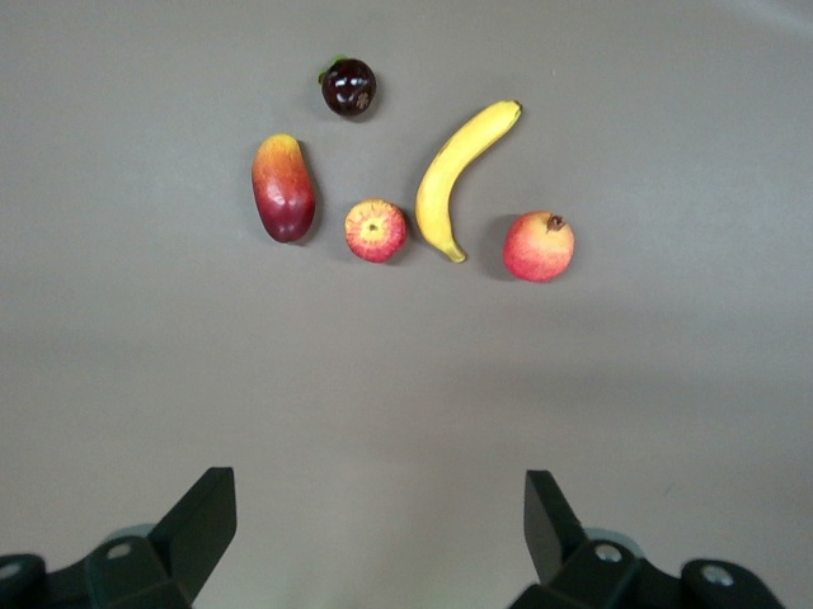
- Need the mango's length.
- around 11.7 centimeters
- Quick one: is the red-orange crowned fruit @ [539, 246] under 10 centimeters wide?
- yes
- Checking: how far is the mango @ [285, 188] from the dark round fruit @ [347, 88]?
- around 12.7 centimeters
- is the mango thinner than 10 centimeters across
- yes
- What's the depth of the small streaked apple in this frame?
- around 53.7 centimeters
- Looking at the dark round fruit @ [347, 88], how wide is it?
- around 5.8 centimeters
- Compute the norm of the vector from the yellow banana @ [451, 175] to the red-orange crowned fruit @ [539, 246].
- around 12.7 centimeters
